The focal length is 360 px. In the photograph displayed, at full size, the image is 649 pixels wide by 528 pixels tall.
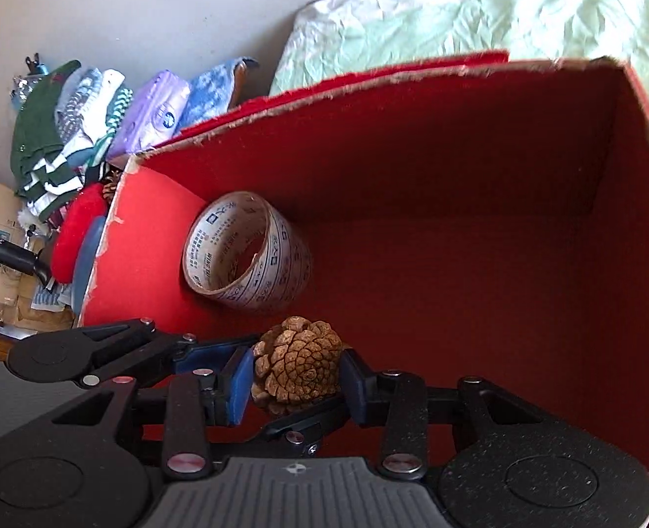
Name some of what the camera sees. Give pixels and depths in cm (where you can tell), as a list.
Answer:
- tape roll [244,262]
- red box [470,109]: 14.1 cm

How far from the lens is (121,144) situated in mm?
457

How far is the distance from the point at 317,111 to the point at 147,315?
0.18m

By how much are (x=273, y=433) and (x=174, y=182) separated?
0.709ft

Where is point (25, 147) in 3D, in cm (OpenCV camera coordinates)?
(-50.3, -20.1, 44.8)

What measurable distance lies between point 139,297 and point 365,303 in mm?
159

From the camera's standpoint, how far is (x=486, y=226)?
0.23 meters

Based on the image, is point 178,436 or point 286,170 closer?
point 178,436

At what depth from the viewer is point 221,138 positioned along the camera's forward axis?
0.19 m

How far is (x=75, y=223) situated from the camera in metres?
0.47

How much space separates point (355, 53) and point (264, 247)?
10.10 inches

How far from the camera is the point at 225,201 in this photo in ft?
0.89

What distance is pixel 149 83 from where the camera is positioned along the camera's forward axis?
0.48 m

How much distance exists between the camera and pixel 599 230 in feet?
0.55

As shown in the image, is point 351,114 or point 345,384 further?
point 351,114

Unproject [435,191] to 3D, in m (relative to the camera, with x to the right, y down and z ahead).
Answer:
(0.068, -0.044, 0.214)

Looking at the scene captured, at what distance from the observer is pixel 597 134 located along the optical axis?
12.7 cm

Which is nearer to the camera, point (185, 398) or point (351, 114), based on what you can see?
point (185, 398)
